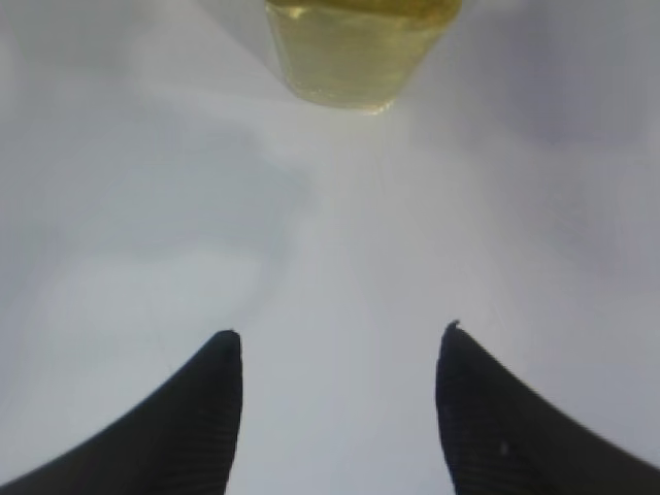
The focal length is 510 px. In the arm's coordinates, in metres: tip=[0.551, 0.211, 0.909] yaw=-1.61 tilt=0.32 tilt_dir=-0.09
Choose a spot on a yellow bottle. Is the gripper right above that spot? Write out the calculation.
Yellow bottle: at (349, 52)
Going straight down, the gripper lands at: (331, 280)
Offset right in the picture ≈ 0.005 m
Offset up in the picture ≈ 0.088 m
Picture right, in the arm's axes = (cos(yaw), sin(yaw)) = (cos(-1.61), sin(-1.61)) = (-0.039, -0.999)
Picture up, in the arm's axes = (-sin(yaw), cos(yaw)) = (0.999, -0.039)
Move = offset right × picture right + offset up × picture up = 0.005 × (-0.039, -0.999) + 0.088 × (0.999, -0.039) = (0.088, -0.008) m
New position = tip + move = (0.551, 0.211) + (0.088, -0.008) = (0.639, 0.203) m
Length of the move = √(0.088² + (-0.008)²) = 0.088 m
Lined up (within 0.02 m)? 0.088 ≥ 0.02, so no
